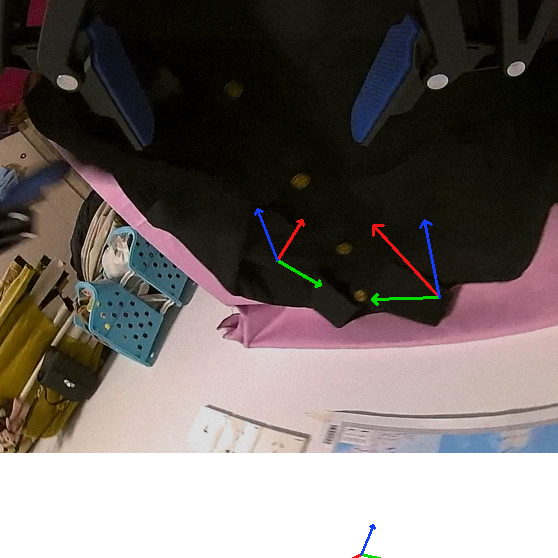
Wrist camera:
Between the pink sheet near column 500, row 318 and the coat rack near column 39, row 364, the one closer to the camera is the pink sheet.
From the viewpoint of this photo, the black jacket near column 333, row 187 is twenty-three centimetres away.
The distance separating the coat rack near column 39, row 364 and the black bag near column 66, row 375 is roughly eleven centimetres.
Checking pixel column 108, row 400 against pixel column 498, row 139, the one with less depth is pixel column 498, row 139.
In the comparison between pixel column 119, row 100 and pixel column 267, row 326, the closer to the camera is pixel column 119, row 100.
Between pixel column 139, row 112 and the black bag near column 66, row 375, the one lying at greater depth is the black bag near column 66, row 375.
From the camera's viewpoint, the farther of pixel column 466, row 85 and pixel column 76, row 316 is pixel column 76, row 316.
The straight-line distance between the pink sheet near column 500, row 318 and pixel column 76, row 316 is one hundred three centimetres.
